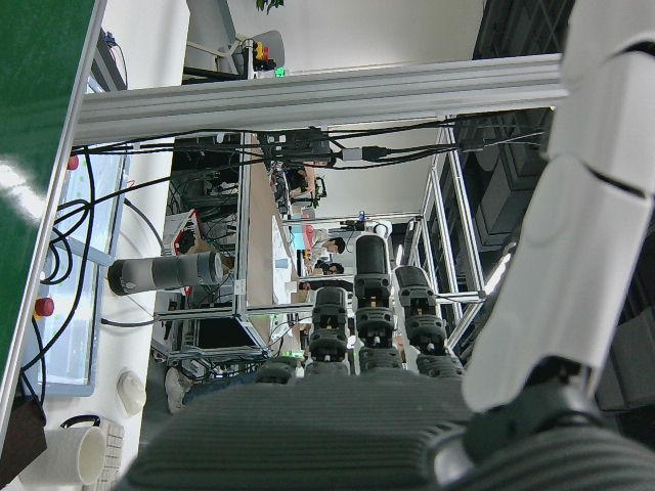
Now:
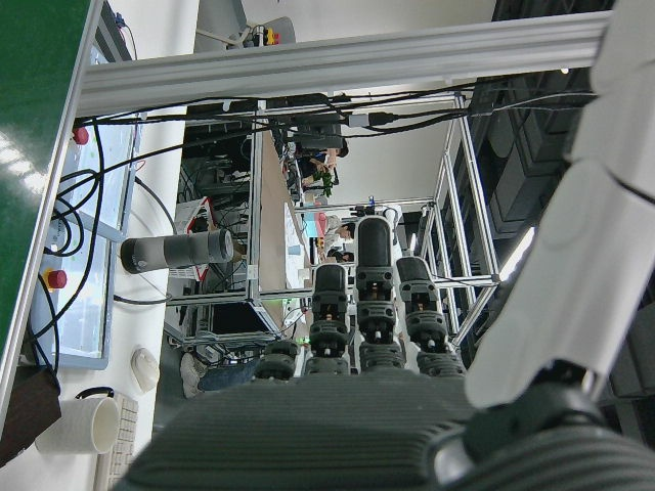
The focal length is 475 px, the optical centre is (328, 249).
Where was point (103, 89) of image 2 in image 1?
[96, 119]
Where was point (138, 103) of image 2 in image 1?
[132, 134]
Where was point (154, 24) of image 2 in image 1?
[144, 42]
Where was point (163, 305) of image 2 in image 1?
[150, 326]
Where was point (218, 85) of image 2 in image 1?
[212, 117]
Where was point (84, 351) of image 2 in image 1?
[70, 378]
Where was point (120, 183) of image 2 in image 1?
[109, 206]
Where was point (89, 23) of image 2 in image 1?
[84, 61]
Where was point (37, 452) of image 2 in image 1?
[21, 485]
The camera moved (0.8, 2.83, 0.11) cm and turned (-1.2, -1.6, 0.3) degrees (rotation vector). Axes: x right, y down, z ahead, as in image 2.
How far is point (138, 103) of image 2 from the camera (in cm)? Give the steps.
In image 1: (132, 134)
Lens distortion: small
With the camera's turn undone = (132, 134) rotated by (1.2, 1.6, -0.3) degrees = (146, 126)
Shift in y = 126 - 103 = 23 px
Pixels from centre = 126 - 249 = -123 px
Depth = (focal length * move down - pixels from centre * move ahead) / shift = (475 * 2.83 - (-123) * 0.11) / 23 = (1344.25 - (-13.53)) / 23 = 1357.78 / 23 = 59.0 cm
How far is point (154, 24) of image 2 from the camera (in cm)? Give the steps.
In image 1: (144, 42)
Lens distortion: small
With the camera's turn undone = (144, 42) rotated by (1.2, 1.6, -0.3) degrees = (156, 33)
Shift in y = 33 - 24 = 9 px, too small to triangulate
Depth by eye ≈ 131.7 cm
